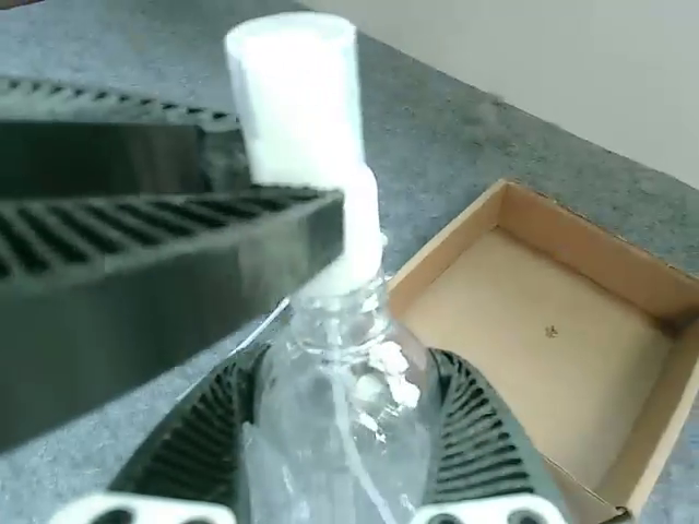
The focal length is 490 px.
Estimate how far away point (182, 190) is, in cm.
9.3
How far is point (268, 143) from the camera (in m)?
0.080
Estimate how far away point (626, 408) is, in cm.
27.5
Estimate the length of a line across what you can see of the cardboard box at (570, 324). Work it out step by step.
Actual size ≈ 16.4 cm
Opposite edges: (468, 209), (674, 441)
Size in pixels = √((674 - 468)² + (441 - 209)²) = 310 px
